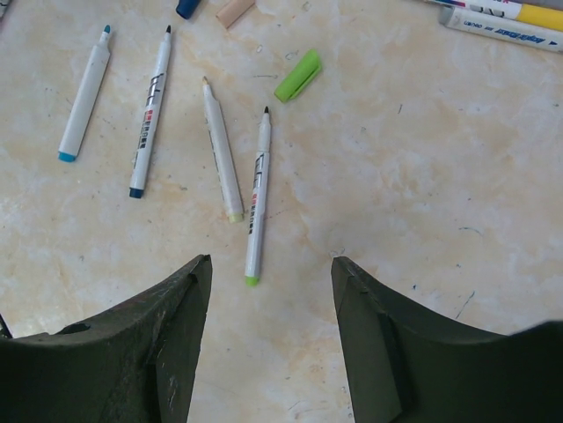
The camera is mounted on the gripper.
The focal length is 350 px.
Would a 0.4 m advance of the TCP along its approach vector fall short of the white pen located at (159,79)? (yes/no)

no

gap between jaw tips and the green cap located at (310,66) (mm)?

about 166 mm

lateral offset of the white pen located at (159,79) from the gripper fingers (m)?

0.09 m to the left

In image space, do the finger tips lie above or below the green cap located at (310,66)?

below

